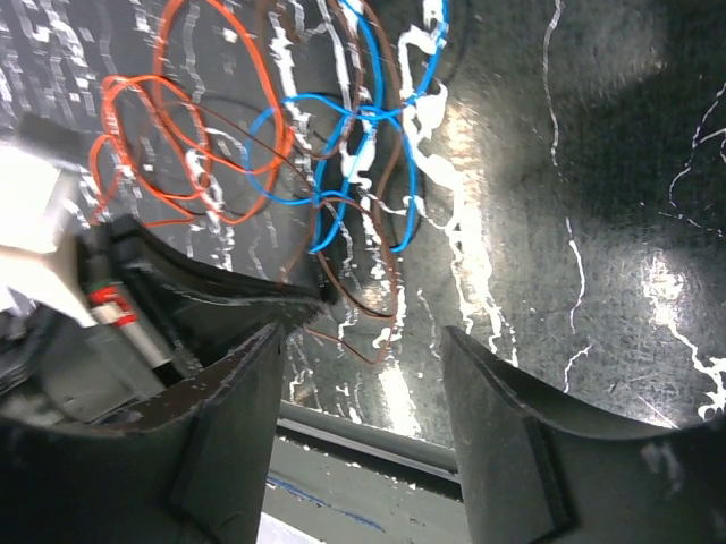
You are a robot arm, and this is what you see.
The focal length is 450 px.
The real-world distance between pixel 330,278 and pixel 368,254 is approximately 35mm.
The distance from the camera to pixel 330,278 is 272mm.
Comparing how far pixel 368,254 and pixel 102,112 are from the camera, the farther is pixel 102,112.
